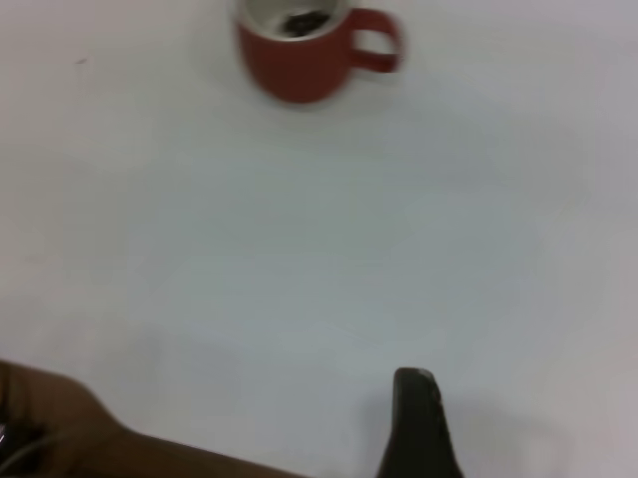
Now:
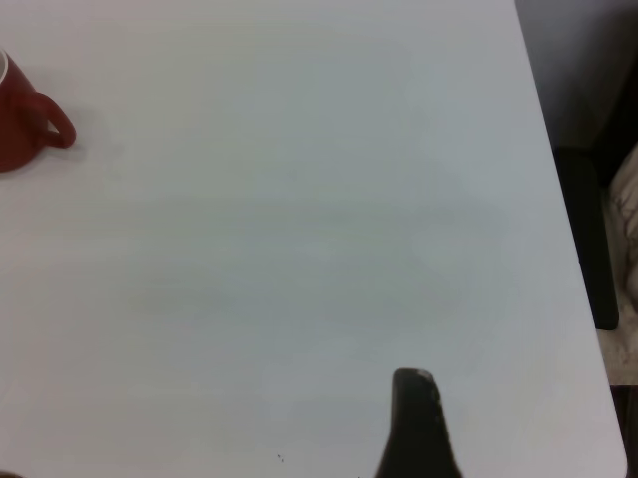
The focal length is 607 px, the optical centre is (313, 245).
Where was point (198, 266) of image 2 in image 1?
[289, 206]
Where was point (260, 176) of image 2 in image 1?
[377, 109]
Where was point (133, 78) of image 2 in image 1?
out of view
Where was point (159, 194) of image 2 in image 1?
[260, 109]
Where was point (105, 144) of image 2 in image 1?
[210, 32]
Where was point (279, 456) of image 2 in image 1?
[336, 433]
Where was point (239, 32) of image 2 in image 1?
out of view
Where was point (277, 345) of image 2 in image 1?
[357, 316]
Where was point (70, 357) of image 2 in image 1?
[144, 278]
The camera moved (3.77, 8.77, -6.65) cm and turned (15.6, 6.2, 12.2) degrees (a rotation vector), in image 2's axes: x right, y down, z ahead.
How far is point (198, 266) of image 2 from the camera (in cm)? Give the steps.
Match in image 1: (289, 206)
Lens distortion: small
With the camera's turn undone = (289, 206) rotated by (-15.6, -6.2, -12.2) degrees = (232, 386)
Disparity in y = 386 - 266 = 120 px
Pixels from centre = 386 - 245 = 141 px
Depth = (focal length * move down - pixels from centre * move ahead) / disparity = (607 * 8.77 - 141 * (-6.65)) / 120 = (5323.39 - (-937.65)) / 120 = 6261.04 / 120 = 52.2 cm
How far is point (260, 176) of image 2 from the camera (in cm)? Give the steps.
Match in image 1: (377, 109)
Lens distortion: small
With the camera's turn undone = (377, 109) rotated by (-15.6, -6.2, -12.2) degrees = (298, 272)
Disparity in y = 272 - 176 = 96 px
Pixels from centre = 272 - 245 = 27 px
Depth = (focal length * move down - pixels from centre * move ahead) / disparity = (607 * 8.77 - 27 * (-6.65)) / 96 = (5323.39 - (-179.55)) / 96 = 5502.94 / 96 = 57.3 cm
